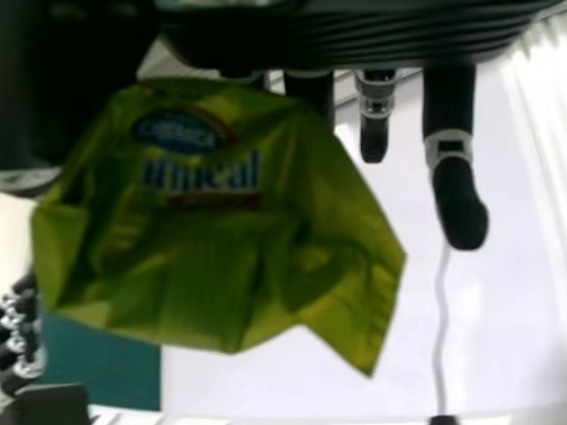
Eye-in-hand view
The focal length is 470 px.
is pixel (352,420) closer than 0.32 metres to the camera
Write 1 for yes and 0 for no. 0
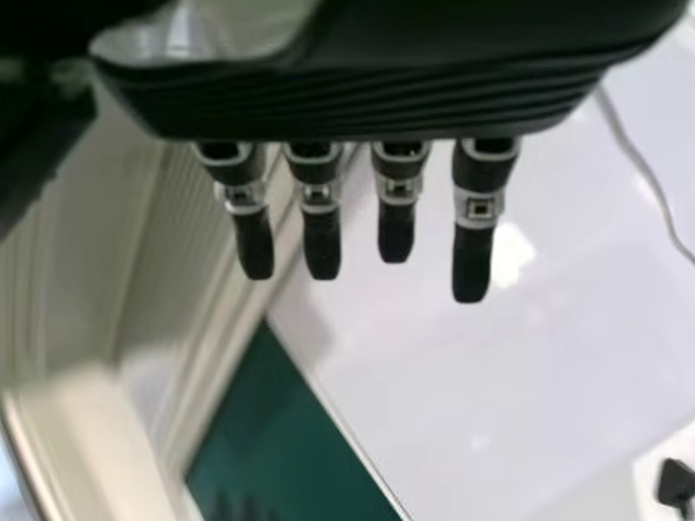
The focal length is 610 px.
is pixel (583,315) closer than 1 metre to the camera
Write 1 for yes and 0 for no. 1
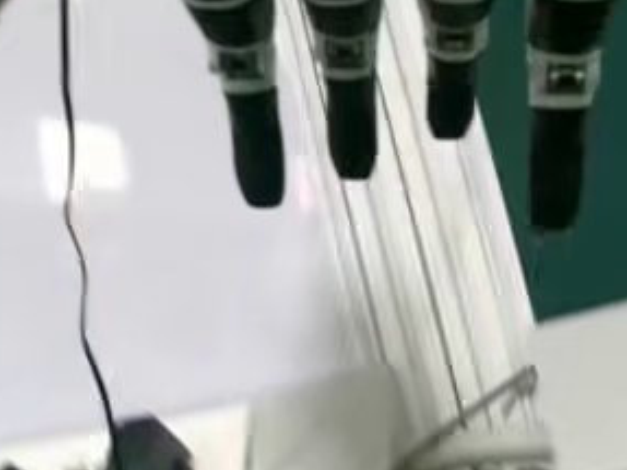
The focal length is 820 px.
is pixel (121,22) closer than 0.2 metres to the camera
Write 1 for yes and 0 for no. 0
